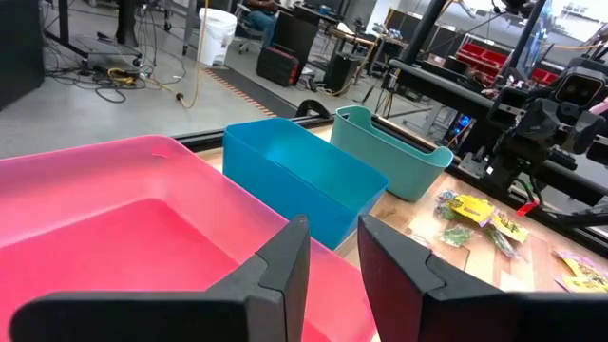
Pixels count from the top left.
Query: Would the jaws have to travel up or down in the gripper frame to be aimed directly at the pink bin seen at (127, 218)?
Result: Down
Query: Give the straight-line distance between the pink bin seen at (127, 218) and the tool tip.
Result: Approximately 24.6cm
